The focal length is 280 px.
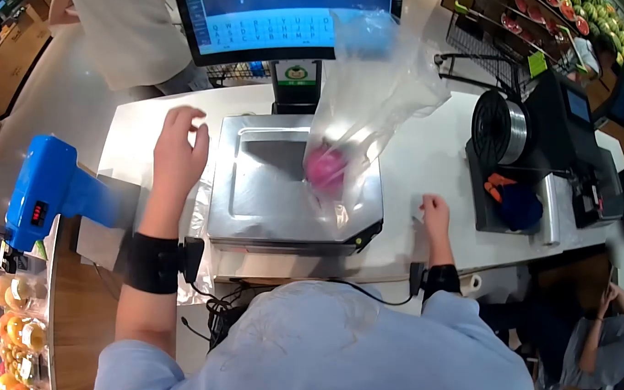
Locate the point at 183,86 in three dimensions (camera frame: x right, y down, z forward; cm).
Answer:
(-53.6, -48.1, 106.8)

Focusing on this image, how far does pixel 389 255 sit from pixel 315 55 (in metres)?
0.49

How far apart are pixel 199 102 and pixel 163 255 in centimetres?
66.1

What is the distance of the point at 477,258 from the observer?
0.71 m

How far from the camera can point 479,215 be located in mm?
695

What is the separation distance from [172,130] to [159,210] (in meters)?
0.11

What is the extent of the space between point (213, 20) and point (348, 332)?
517 mm

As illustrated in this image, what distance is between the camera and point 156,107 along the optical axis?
2.758 ft

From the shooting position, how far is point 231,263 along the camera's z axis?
2.159 ft

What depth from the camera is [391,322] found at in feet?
0.96

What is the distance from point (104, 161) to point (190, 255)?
26.40 inches

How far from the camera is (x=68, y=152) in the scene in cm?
41.7

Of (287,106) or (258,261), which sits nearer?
(258,261)

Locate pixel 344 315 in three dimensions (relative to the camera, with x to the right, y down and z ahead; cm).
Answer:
(4.4, 14.7, 32.6)

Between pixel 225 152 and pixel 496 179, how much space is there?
0.72 metres

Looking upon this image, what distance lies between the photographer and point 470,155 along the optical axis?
77.7 cm

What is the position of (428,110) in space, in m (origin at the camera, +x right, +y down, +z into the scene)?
(0.162, -0.114, 0.352)

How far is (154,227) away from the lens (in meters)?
0.33

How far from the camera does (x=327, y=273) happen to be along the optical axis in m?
0.66
